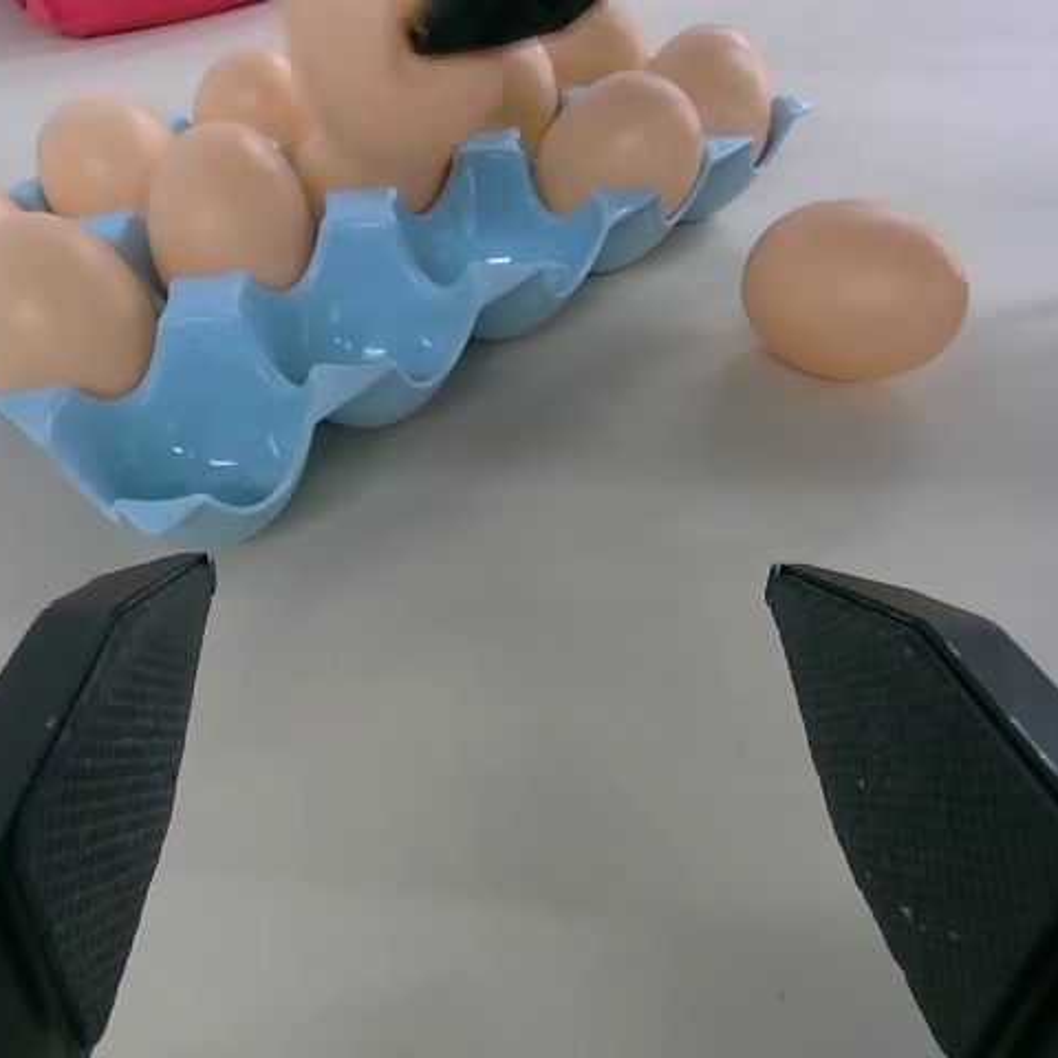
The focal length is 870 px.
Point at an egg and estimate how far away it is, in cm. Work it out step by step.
Pixel: (856, 292)
Edge pixels: (855, 201), (855, 380)
Size in pixels = 380 − 201 = 179 px
Physical size ≈ 3.7 cm
Distance = focal length × physical size ÷ size in pixels = 870 × 3.7 ÷ 179 = 18.0 cm
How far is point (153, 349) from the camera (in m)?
0.17
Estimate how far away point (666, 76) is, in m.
0.24
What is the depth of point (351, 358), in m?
0.19
